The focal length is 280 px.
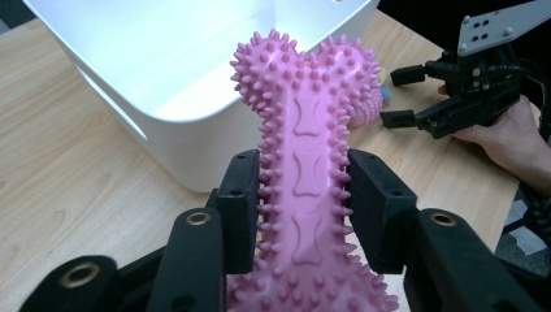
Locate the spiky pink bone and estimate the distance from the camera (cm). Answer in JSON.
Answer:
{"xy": [306, 130], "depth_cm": 9.8}

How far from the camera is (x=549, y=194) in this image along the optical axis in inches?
12.90

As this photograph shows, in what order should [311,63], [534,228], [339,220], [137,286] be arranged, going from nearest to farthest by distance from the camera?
1. [137,286]
2. [339,220]
3. [311,63]
4. [534,228]

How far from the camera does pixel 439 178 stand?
336mm

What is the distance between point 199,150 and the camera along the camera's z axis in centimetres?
18.8

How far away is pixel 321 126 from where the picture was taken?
0.328 ft

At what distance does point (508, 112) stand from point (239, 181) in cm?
35.4

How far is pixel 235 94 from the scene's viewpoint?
34.4 centimetres

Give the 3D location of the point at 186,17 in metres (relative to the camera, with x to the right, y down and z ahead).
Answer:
(-0.102, -0.161, 0.326)

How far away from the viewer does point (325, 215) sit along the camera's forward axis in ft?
0.280

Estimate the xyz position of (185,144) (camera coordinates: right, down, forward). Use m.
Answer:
(-0.056, -0.007, 0.177)

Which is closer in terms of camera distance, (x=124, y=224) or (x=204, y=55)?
(x=124, y=224)

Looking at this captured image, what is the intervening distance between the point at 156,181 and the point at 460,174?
35.3 centimetres

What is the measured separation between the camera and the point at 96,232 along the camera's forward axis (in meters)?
0.259

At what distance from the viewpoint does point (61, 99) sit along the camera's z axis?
31.3 cm

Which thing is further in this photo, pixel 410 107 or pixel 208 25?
pixel 410 107

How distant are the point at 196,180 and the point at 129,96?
0.150 m

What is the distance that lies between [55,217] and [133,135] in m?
0.102
